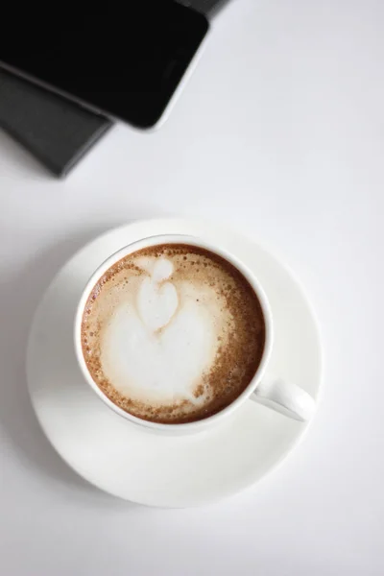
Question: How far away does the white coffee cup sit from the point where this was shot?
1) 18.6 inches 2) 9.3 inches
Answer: 1

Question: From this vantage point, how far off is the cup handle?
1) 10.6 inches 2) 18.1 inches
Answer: 2

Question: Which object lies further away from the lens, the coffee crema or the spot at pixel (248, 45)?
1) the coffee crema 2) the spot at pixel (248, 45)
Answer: 2

